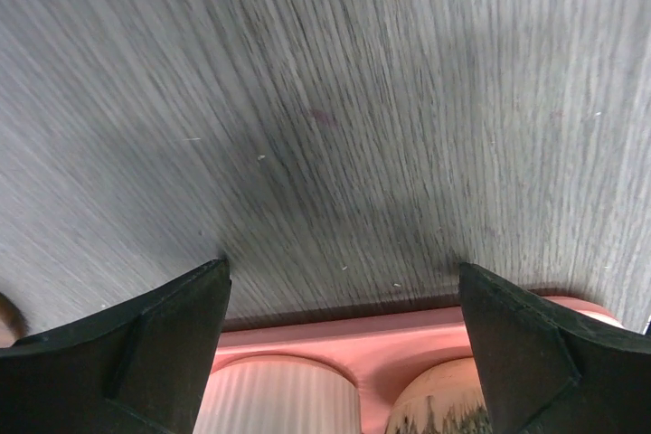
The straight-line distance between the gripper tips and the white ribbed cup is 7 cm.
